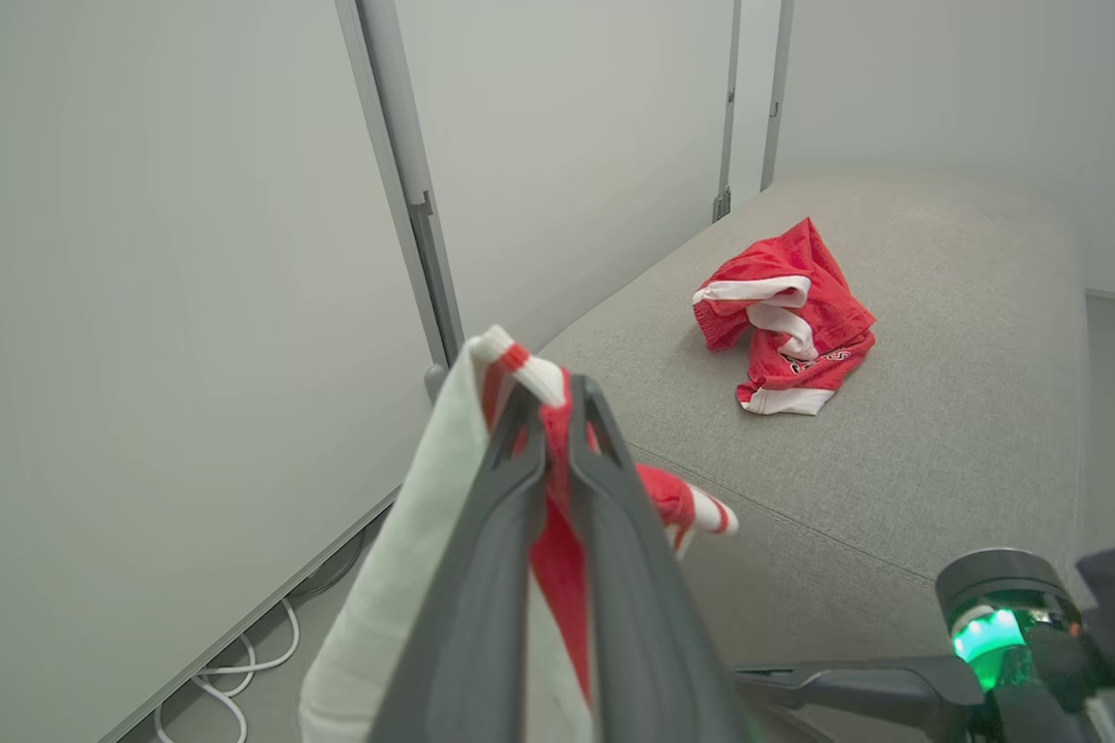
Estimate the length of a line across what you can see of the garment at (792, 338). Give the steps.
True size ≈ 16.0 cm
Edge pixels: (739, 255), (830, 397)
Apparent size = √((830 − 739)² + (397 − 255)²) = 169 px
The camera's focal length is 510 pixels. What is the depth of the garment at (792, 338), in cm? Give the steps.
Depth = focal length × true size / apparent size = 510 × 16.0 / 169 = 48.3 cm
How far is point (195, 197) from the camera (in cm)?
49.2
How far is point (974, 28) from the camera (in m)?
1.009
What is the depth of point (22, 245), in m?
0.397
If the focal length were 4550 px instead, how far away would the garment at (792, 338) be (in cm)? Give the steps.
Depth = focal length × true size / apparent size = 4550 × 16.0 / 169 = 430.8 cm
